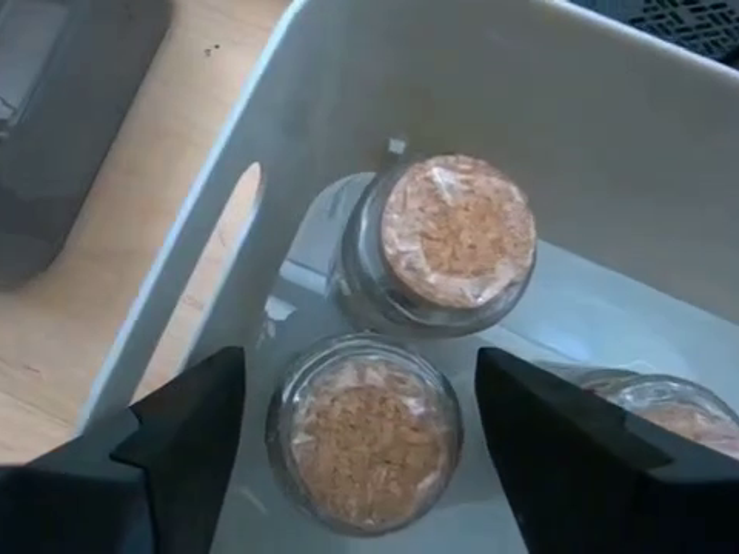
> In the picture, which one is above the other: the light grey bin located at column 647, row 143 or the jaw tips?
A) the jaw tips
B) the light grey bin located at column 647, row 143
B
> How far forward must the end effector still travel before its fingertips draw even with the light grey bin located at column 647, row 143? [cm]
0.7 centimetres
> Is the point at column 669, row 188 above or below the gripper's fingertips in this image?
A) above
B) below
A
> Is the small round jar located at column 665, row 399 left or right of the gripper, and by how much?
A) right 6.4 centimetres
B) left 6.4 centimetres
A
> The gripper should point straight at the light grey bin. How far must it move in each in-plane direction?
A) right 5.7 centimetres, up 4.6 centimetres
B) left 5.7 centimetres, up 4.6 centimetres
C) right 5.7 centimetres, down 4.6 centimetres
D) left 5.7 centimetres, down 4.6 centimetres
A
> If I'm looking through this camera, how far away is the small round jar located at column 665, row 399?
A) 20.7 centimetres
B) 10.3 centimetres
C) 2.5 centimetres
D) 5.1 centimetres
B
